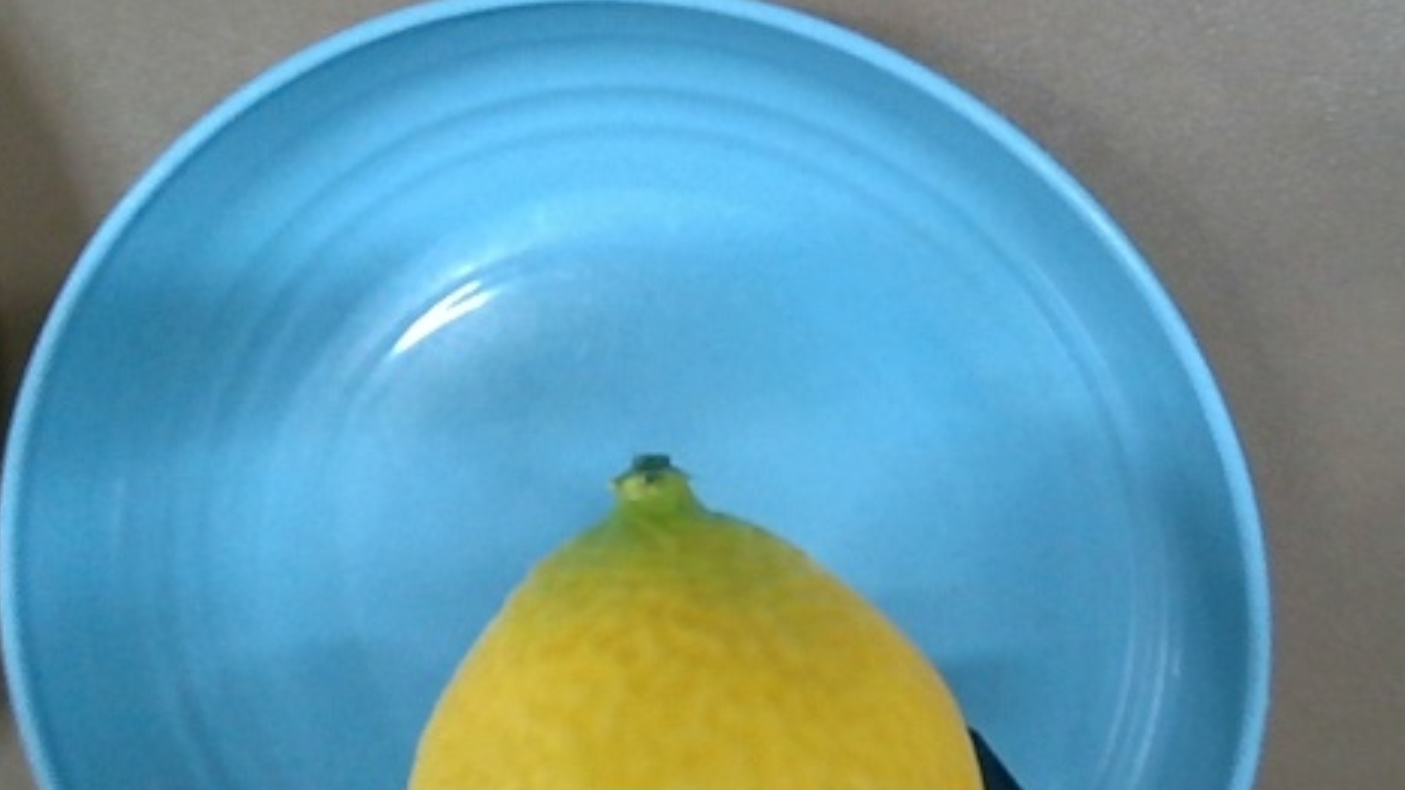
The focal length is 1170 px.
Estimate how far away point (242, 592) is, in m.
0.202
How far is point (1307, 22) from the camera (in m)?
0.180
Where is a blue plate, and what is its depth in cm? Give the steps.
Position in the image: (523, 239)
Endpoints: (5, 471), (1228, 419)
Size in the image = sqrt((1228 - 5)^2 + (471 - 419)^2) = 1224 px
Real size ≈ 18.9 cm
Distance = focal length * real size / size in the image = 1170 * 18.9 / 1224 = 18.1 cm
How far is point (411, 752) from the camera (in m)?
0.207
